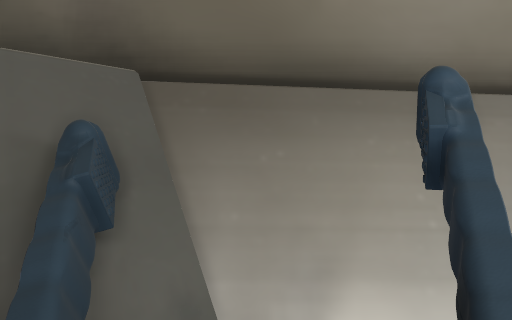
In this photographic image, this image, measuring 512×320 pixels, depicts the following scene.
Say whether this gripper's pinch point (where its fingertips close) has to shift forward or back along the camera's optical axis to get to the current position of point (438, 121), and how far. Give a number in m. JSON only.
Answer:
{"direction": "back", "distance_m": 0.043}

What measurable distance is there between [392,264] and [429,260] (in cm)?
2.3

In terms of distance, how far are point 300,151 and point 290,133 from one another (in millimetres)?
15

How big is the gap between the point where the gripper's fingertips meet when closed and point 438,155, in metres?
0.071

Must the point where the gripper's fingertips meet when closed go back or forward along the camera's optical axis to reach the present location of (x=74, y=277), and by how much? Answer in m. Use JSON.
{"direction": "back", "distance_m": 0.061}

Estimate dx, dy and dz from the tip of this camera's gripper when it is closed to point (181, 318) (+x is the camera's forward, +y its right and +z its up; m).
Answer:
(0.005, -0.033, -0.081)

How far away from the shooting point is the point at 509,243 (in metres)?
0.090

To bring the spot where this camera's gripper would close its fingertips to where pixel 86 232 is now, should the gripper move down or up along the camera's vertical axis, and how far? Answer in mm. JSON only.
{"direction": "down", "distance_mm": 37}

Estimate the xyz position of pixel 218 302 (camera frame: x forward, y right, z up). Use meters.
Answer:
(0.233, -0.021, -0.078)

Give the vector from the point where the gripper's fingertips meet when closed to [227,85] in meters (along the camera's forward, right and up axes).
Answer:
(0.132, -0.022, 0.041)

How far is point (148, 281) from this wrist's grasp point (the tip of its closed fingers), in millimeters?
81

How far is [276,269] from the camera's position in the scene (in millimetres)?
244

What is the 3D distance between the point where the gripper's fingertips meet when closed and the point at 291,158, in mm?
109

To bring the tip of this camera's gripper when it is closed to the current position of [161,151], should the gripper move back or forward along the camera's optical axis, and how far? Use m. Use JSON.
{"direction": "forward", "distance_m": 0.054}

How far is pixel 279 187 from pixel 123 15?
0.480 feet

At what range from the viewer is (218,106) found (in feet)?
0.979

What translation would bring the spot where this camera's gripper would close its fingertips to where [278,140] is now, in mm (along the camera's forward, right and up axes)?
(112, 14, 0)

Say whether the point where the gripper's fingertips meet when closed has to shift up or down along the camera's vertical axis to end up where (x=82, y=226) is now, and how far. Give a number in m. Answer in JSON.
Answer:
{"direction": "down", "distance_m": 0.034}

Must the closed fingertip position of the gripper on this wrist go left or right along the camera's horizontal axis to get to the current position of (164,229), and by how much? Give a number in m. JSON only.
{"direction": "left", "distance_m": 0.045}

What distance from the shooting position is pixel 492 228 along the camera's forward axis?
0.313ft
